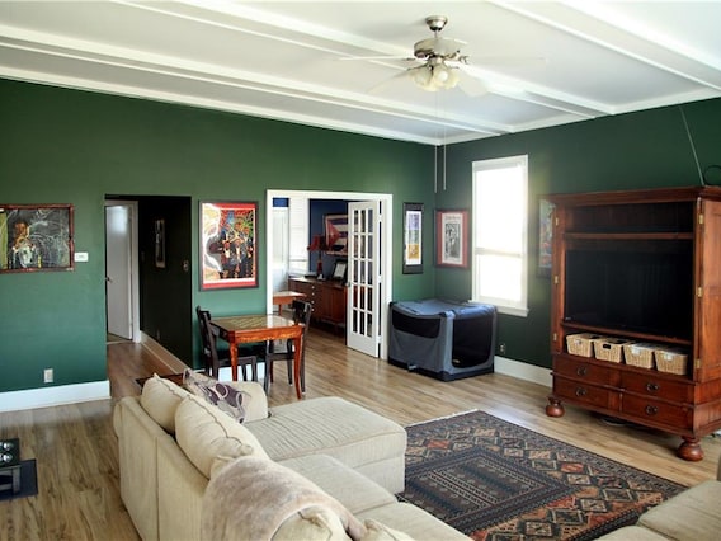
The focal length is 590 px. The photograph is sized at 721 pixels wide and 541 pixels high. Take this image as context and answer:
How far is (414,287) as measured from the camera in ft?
24.4

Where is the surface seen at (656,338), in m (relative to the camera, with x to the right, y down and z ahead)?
(2.27, 0.52, 4.56)

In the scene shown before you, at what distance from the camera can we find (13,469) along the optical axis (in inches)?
135

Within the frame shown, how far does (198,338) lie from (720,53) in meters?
4.98

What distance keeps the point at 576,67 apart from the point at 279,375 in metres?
4.18

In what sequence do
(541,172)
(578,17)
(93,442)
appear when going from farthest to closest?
(541,172)
(93,442)
(578,17)

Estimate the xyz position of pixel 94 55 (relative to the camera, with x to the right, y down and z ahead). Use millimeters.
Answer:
(-1812, -1465, 3934)

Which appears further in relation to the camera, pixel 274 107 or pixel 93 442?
pixel 274 107

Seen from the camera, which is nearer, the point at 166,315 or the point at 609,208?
the point at 609,208

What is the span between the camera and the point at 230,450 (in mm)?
2119

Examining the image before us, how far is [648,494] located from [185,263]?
15.1 ft

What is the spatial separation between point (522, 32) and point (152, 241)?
535cm

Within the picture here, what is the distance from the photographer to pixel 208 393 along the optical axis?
3.12 metres

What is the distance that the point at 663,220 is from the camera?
4844 mm

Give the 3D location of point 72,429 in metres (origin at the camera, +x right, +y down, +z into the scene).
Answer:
(-2.28, 1.26, 4.56)

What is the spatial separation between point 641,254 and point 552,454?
70.5 inches

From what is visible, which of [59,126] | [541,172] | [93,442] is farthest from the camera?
[541,172]

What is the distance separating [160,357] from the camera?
7.01m

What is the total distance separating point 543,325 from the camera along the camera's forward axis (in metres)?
6.17

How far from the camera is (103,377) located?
5.42m

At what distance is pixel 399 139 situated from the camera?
716 centimetres

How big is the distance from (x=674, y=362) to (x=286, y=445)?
9.77ft
